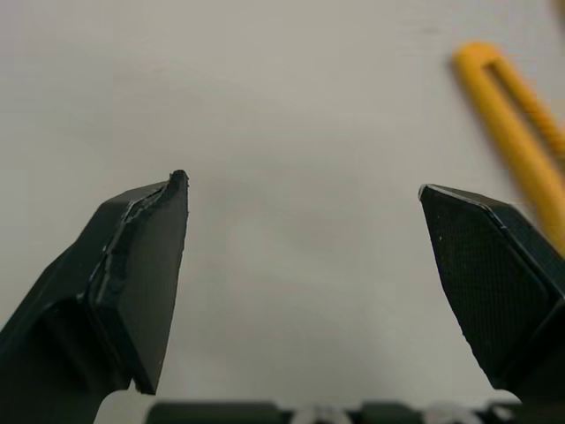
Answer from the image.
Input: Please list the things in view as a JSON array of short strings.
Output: ["left gripper finger", "right gripper finger", "slotted yellow-orange object", "pale surface"]
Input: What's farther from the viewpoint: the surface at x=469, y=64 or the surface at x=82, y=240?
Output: the surface at x=469, y=64
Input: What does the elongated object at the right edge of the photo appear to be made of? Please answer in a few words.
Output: Most likely plastic.
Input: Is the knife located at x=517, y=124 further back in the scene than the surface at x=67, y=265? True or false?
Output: true
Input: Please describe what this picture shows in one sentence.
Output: Two dark gripper fingers are held open above a plain, pale surface, with a blurry, elongated yellow-orange object with a slot along it at the right.
